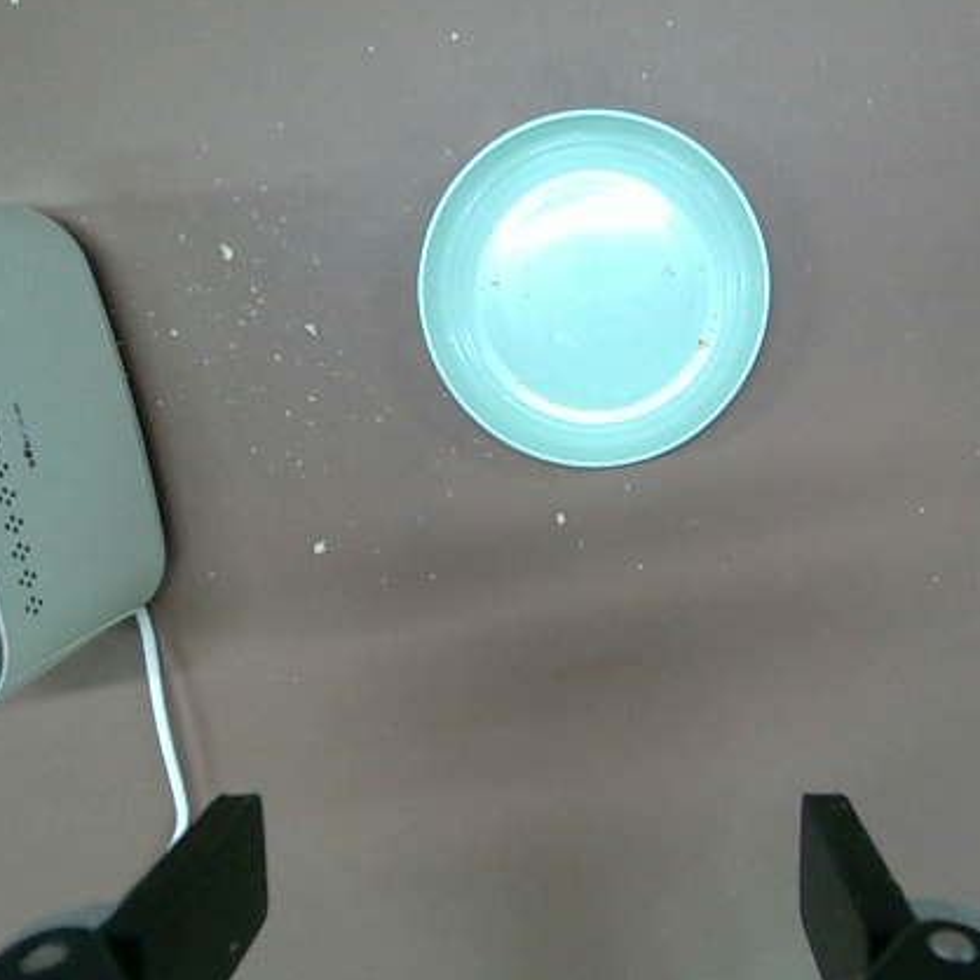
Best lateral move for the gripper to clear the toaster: right.
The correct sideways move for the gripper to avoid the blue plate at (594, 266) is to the left.
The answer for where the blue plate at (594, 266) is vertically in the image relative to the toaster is up.
